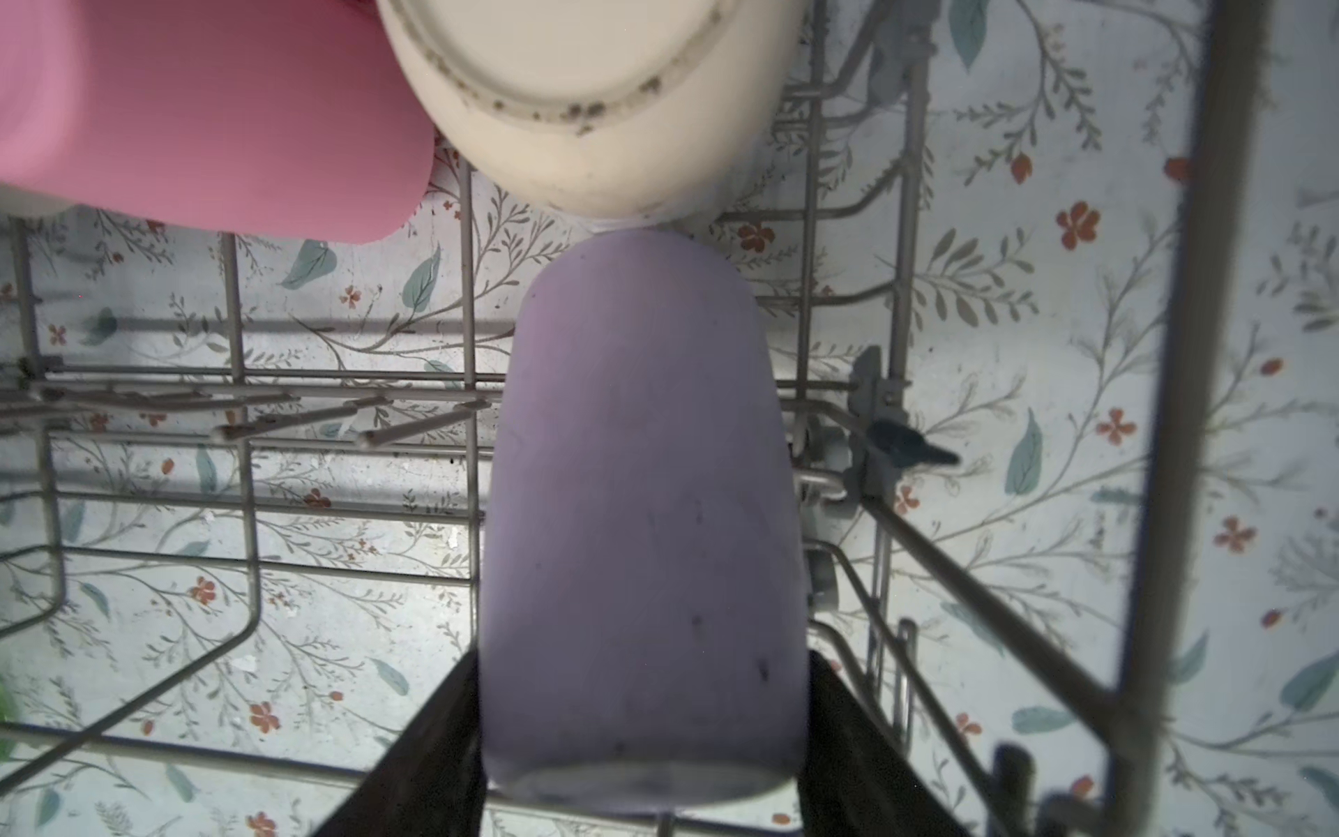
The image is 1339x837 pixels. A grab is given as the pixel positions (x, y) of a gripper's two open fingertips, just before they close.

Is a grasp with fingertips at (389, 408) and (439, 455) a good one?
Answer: Yes

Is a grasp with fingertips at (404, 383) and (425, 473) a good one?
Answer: Yes

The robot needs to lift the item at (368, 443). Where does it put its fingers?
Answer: [[384, 401], [395, 469]]

